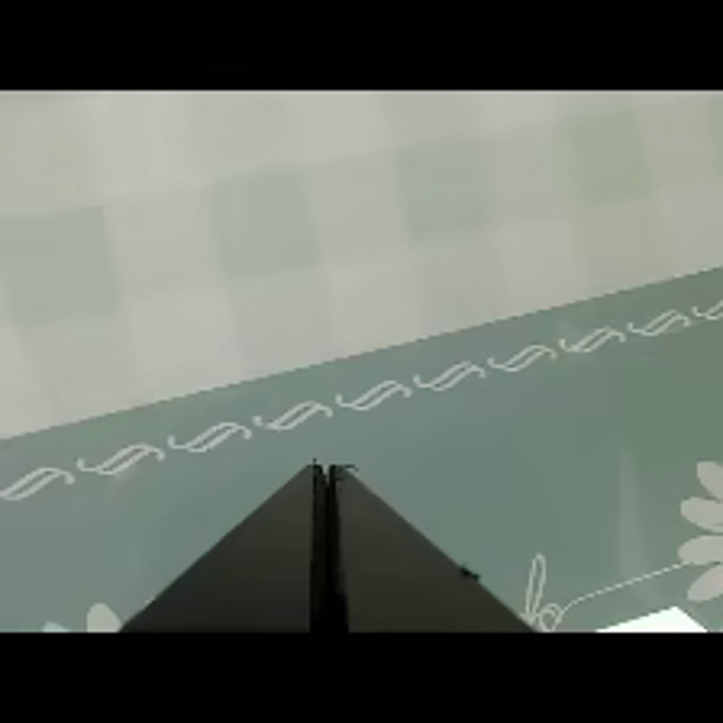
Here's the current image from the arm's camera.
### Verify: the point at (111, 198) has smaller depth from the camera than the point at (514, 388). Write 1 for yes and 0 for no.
1

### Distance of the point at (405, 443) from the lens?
13.0 inches.

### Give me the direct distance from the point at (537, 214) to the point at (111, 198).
7.1 inches.

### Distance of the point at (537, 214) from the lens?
13.4 inches.

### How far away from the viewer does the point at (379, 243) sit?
12.7 inches.

